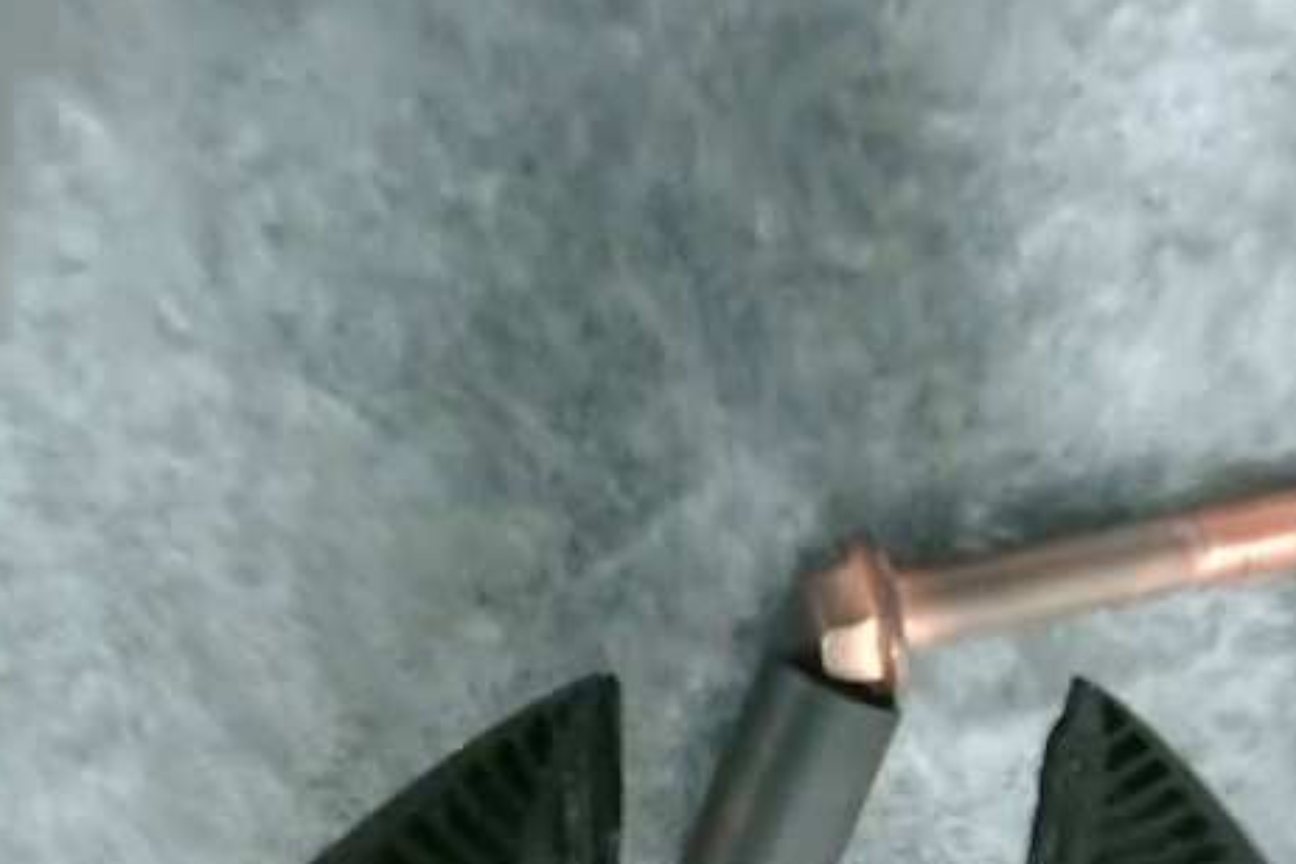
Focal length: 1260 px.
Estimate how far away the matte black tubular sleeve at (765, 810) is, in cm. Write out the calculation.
True size ≈ 1.7 cm
Opposite edges: (712, 788), (846, 845)
Apparent size = √((846 − 712)² + (845 − 788)²) = 146 px
Depth = focal length × true size ÷ apparent size = 1260 × 1.7 ÷ 146 = 14.7 cm
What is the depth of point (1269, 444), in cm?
15.5
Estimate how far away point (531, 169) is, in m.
0.154
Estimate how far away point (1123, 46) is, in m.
0.153
